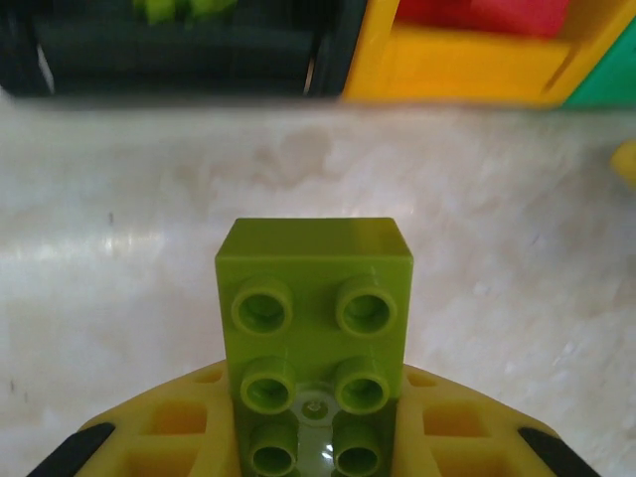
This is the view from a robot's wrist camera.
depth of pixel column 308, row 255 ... 6.1cm
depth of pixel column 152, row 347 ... 17.5cm
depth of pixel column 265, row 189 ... 18.6cm
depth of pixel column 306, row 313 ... 6.4cm
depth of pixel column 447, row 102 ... 21.2cm
